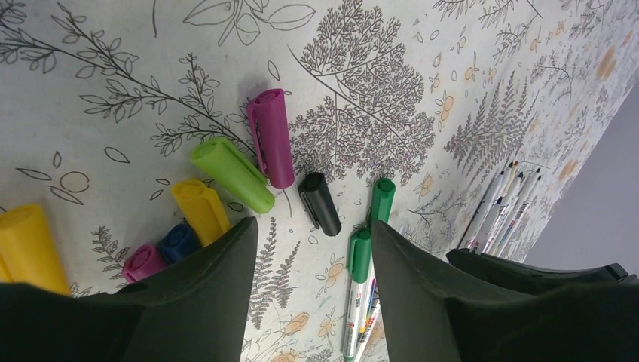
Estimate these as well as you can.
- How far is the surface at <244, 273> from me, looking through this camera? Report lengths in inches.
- About 4.7 inches
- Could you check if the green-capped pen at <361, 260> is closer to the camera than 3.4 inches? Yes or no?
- No
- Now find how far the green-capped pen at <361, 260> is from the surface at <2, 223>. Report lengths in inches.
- About 6.8 inches
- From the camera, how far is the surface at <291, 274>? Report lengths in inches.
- About 7.4 inches
